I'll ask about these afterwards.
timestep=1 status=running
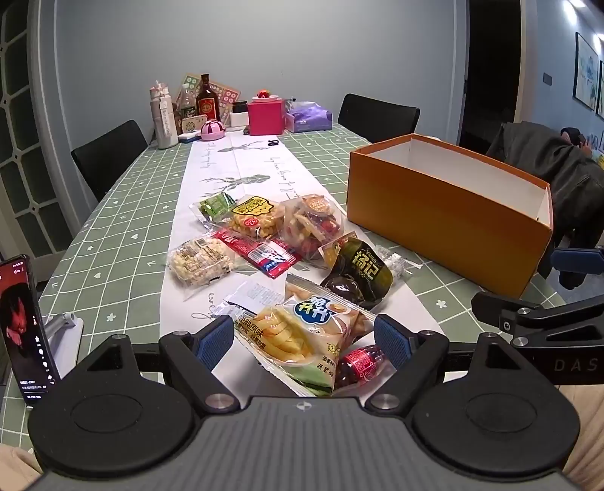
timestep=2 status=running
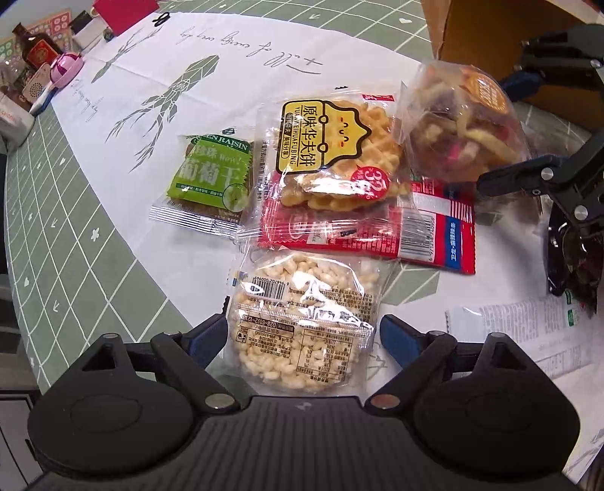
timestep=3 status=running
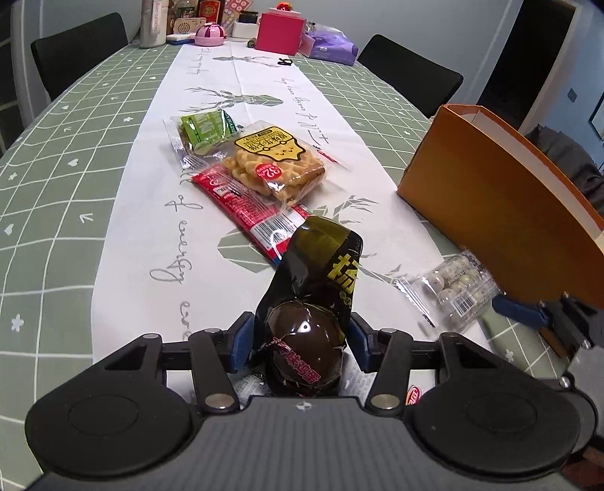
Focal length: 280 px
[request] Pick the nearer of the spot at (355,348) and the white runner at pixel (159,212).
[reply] Between the spot at (355,348) and the white runner at pixel (159,212), the one that comes first in depth is the spot at (355,348).
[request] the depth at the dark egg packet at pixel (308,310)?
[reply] Relative to the camera, the dark egg packet at pixel (308,310) sits at a depth of 0.129 m.
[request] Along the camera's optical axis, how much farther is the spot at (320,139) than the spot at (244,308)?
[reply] Taking the spot at (244,308) as the reference, the spot at (320,139) is farther away by 0.165 m.
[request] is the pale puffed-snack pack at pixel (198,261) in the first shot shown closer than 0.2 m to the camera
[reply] Nope.
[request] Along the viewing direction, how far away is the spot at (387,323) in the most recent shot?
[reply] The spot at (387,323) in the most recent shot lies at roughly 0.193 m from the camera.
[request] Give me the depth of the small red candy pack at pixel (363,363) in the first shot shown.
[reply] Relative to the camera, the small red candy pack at pixel (363,363) in the first shot shown sits at a depth of 0.216 m.
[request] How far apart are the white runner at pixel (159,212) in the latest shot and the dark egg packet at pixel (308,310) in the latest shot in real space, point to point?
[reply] The dark egg packet at pixel (308,310) in the latest shot lies at a distance from the white runner at pixel (159,212) in the latest shot of about 0.155 m.
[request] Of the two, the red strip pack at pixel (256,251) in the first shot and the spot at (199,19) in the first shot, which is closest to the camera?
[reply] Of the red strip pack at pixel (256,251) in the first shot and the spot at (199,19) in the first shot, the camera is closer to the red strip pack at pixel (256,251) in the first shot.
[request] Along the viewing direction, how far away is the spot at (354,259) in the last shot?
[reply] The distance from the camera to the spot at (354,259) in the last shot is 0.132 m.
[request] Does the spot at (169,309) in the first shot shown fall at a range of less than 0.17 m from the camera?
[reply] Nope.
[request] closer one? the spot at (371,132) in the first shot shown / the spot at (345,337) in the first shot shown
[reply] Of the spot at (371,132) in the first shot shown and the spot at (345,337) in the first shot shown, the one in front from the camera's view is the spot at (345,337) in the first shot shown.
